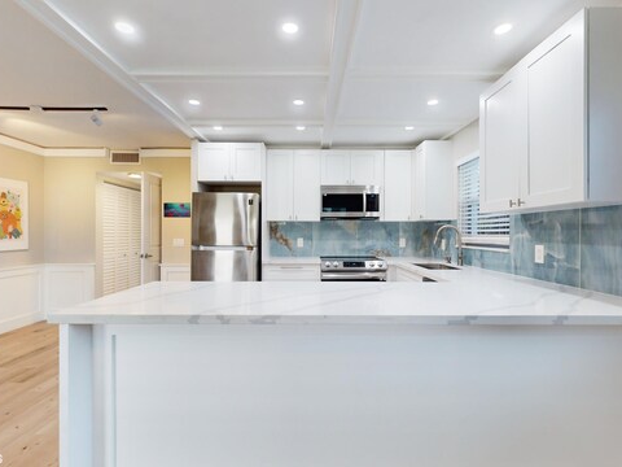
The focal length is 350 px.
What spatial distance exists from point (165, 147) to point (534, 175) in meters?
4.56

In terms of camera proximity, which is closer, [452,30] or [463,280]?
[452,30]

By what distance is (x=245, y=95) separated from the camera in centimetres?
298

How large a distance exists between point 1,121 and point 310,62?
3.56m

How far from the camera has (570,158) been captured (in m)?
1.57

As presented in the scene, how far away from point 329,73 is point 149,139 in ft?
9.65

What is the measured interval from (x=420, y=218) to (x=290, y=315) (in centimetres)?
322

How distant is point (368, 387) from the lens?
4.84ft

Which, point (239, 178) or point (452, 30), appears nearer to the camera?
point (452, 30)

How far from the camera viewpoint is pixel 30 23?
2.01 m

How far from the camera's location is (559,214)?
2.14 metres

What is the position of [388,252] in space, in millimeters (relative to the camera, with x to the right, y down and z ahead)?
(1041, 251, 4762)

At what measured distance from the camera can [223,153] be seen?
168 inches

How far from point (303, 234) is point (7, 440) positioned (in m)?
3.41

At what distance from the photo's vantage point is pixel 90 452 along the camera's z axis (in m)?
1.50

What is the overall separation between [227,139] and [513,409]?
3838 mm

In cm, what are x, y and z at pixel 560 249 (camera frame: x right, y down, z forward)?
(150, 10, 212)

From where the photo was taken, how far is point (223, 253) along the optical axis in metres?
4.02

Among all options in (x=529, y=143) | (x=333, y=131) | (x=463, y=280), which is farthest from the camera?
(x=333, y=131)

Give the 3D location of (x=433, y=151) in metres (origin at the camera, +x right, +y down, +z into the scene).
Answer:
(1.43, -0.96, 4.11)

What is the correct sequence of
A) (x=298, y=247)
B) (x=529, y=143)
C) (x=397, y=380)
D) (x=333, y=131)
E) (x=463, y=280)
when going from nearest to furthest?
(x=397, y=380) → (x=529, y=143) → (x=463, y=280) → (x=333, y=131) → (x=298, y=247)

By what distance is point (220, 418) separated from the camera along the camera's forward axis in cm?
148

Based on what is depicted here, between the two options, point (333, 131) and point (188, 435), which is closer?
point (188, 435)
